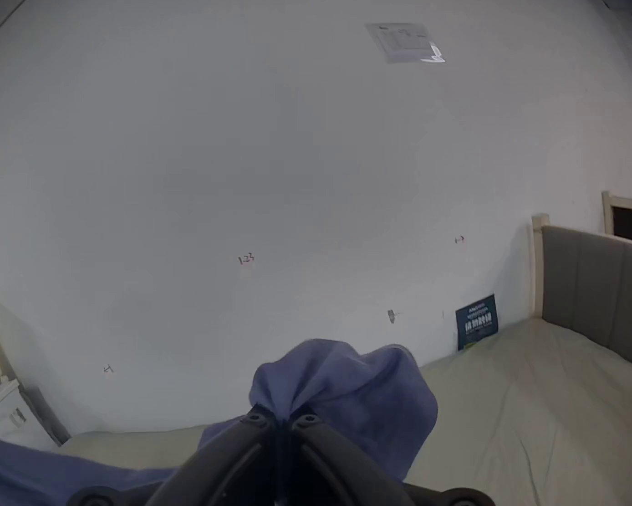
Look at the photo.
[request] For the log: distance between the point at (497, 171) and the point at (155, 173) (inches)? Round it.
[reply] 40 inches
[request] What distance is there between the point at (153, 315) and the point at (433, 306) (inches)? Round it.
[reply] 33 inches
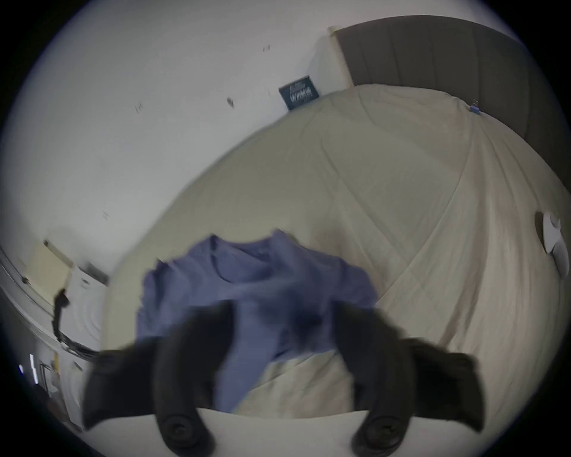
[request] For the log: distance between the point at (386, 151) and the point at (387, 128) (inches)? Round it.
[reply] 4 inches
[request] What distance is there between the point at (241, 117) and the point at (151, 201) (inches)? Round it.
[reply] 25 inches
